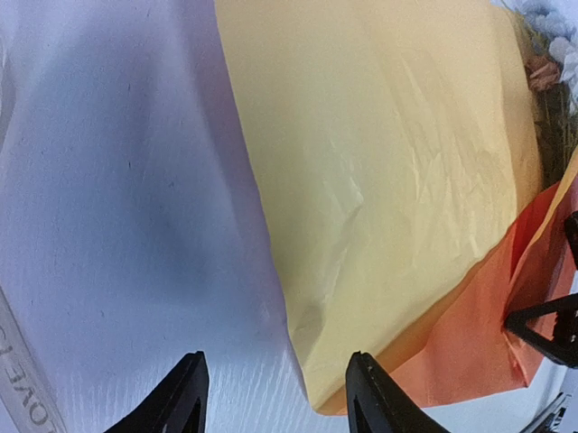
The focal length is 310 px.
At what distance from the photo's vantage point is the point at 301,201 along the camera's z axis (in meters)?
0.132

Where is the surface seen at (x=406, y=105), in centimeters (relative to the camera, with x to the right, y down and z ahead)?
(7.1, -6.0, 15.8)

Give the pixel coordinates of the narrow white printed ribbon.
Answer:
(23, 383)

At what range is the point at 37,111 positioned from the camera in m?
0.088

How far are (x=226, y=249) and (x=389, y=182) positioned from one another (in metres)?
0.090

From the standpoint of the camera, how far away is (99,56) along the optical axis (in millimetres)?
96

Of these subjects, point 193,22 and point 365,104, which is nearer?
point 193,22

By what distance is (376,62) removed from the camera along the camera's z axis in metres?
0.149

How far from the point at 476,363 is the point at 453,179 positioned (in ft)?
0.504

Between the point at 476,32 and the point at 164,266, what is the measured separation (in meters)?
0.292

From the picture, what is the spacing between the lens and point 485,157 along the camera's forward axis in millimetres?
193

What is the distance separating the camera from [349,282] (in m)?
0.144

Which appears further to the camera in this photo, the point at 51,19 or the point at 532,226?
the point at 532,226

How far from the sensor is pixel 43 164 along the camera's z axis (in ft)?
0.295

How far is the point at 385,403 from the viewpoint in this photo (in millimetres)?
62

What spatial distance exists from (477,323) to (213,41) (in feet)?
0.820

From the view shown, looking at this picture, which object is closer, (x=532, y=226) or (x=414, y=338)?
(x=414, y=338)

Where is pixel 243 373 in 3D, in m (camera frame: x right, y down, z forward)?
(-0.017, 0.072, 0.122)
